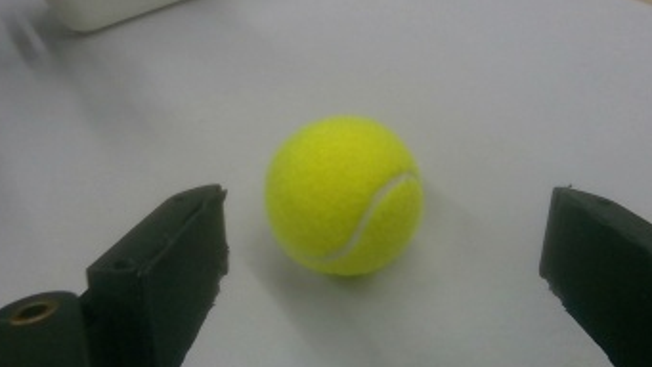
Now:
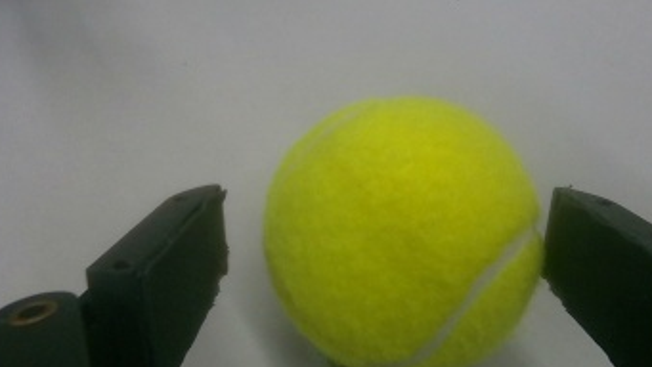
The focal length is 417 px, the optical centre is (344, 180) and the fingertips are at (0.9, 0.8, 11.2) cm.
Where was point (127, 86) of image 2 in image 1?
[154, 134]
